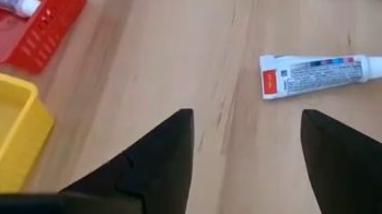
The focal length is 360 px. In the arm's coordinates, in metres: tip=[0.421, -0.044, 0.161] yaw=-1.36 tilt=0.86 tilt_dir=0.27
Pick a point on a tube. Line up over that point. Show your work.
Tube: at (324, 72)
Going straight down, the gripper lands at: (249, 206)
Error right in the picture ≈ 0.060 m
Error up in the picture ≈ 0.090 m
Picture right, in the arm's axes = (cos(yaw), sin(yaw)) = (cos(-1.36), sin(-1.36)) = (0.209, -0.978)
Picture up, in the arm's axes = (-sin(yaw), cos(yaw)) = (0.978, 0.209)
Move = error right · picture right + error up · picture up = 0.060 · (0.209, -0.978) + 0.090 · (0.978, 0.209) = (0.101, -0.040) m
Target = tip + move = (0.421, -0.044) + (0.101, -0.040) = (0.522, -0.084) m
Distance to move = √(0.101² + (-0.040)²) = 0.109 m
Lined up already (within 0.02 m)? 0.109 ≥ 0.02, so no
